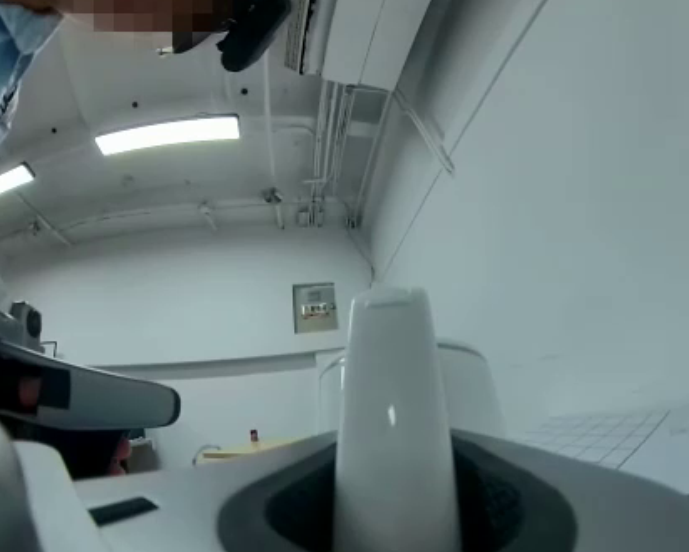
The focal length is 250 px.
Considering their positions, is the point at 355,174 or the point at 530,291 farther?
the point at 355,174

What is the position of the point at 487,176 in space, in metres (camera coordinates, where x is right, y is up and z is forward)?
(0.601, 0.455, 0.961)

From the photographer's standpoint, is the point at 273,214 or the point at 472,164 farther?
the point at 273,214

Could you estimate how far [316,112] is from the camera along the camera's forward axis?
71.58 inches

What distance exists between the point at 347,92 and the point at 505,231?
1454mm

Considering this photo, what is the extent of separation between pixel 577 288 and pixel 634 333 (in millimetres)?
224

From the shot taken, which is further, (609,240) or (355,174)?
(355,174)

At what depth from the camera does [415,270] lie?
5.367 ft

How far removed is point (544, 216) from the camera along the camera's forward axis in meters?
0.69

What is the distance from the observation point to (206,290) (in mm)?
2386

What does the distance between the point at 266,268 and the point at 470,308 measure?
78.64 inches

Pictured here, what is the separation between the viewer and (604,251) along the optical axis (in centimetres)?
48.6

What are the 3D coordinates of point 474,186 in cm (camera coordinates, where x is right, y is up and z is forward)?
(58.4, 43.5, 105.3)

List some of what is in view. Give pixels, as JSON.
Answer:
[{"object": "white handle", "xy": [385, 368]}]

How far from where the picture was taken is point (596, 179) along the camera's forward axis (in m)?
0.50

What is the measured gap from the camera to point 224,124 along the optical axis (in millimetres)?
1582

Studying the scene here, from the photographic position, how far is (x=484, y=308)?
1.00m

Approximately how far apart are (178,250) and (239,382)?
1.51 meters
